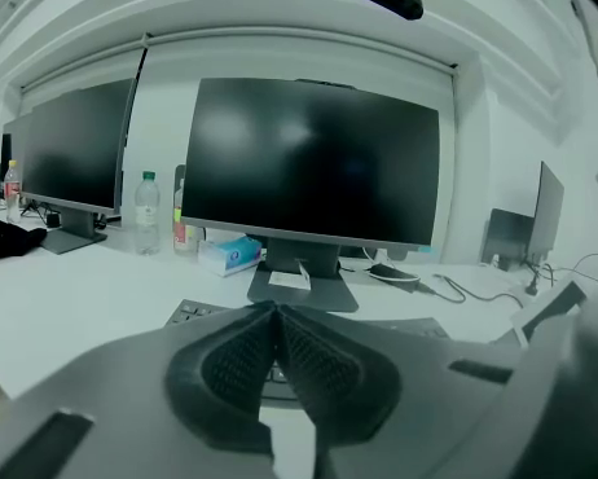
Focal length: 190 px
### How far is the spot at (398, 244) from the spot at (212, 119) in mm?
449

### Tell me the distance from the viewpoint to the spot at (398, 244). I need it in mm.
387

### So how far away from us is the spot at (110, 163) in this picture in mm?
283

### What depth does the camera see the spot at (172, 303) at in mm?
280

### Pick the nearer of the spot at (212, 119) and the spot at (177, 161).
spot at (212, 119)

